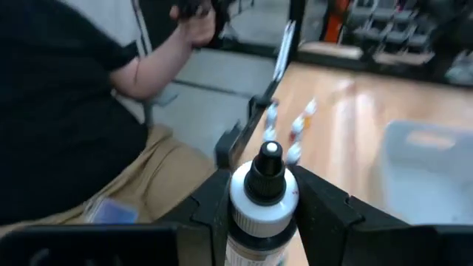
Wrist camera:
the dark cap located at (x=266, y=188) grip opening: 1.3 cm
the shoulder located at (x=238, y=199) vs the dark shirt located at (x=67, y=97) farther: the dark shirt
